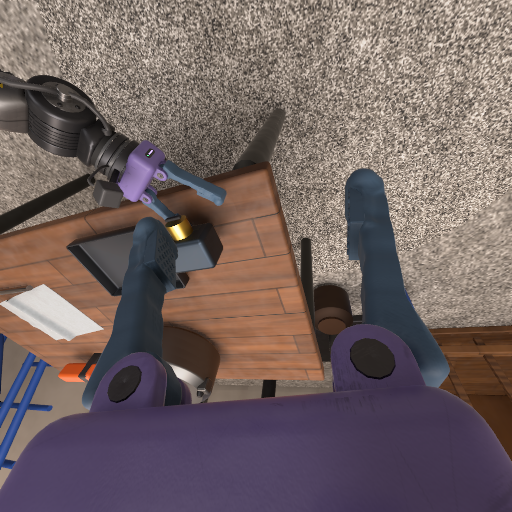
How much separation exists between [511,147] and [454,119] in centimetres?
27.0

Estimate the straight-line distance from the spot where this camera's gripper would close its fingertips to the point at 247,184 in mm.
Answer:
265

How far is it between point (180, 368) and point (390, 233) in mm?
634

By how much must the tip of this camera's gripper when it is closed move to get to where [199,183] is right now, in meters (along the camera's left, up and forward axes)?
(0.080, 0.082, 0.205)

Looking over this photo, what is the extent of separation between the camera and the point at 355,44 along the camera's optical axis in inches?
32.21

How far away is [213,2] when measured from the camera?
808 millimetres

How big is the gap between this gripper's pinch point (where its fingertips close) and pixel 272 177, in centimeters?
28.5

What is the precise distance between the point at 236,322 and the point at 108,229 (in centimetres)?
37.5

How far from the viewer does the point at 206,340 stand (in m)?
0.679

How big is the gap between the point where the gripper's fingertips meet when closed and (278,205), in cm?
28.8

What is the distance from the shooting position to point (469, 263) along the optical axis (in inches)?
50.40

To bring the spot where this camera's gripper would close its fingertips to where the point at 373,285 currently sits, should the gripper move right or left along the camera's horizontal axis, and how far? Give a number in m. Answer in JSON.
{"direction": "right", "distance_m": 0.038}

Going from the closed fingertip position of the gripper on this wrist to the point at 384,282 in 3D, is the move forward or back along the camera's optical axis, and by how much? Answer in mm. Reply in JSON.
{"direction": "back", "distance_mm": 64}

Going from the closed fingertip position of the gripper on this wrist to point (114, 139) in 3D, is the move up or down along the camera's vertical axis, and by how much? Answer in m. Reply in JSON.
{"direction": "up", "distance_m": 0.129}

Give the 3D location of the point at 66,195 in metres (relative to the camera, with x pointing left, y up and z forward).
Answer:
(0.945, 0.302, 1.159)

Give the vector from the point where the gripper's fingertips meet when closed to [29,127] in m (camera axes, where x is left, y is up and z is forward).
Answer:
(0.277, 0.135, 0.152)

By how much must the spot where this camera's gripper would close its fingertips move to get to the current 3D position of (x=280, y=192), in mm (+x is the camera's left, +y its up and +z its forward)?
(-128, 304, 1063)

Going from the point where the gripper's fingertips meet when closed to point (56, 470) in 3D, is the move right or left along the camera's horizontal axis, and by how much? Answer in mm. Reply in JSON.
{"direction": "left", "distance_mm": 33}

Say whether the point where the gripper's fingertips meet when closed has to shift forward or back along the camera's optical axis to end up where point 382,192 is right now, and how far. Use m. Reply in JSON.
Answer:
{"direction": "back", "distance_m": 0.031}

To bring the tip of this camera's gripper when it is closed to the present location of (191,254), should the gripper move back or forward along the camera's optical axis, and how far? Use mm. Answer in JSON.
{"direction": "forward", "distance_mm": 234}
